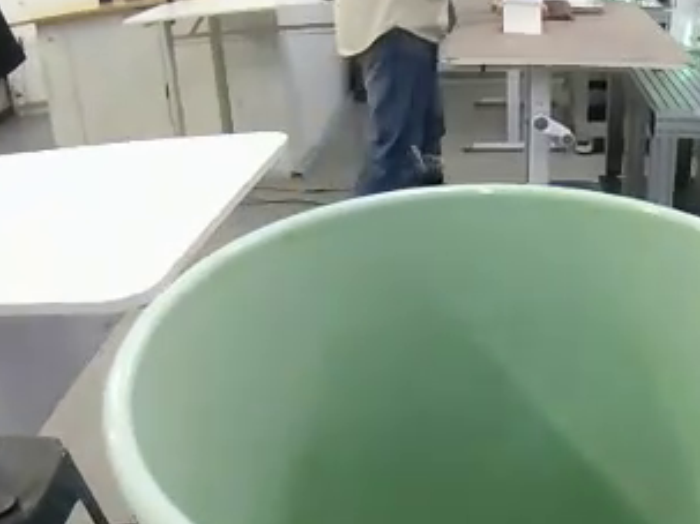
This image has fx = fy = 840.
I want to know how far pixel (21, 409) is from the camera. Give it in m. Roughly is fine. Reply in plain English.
About 2.3 m.
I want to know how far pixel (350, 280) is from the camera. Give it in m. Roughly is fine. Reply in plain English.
About 0.1 m.
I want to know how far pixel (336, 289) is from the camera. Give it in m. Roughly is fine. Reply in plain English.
About 0.1 m.
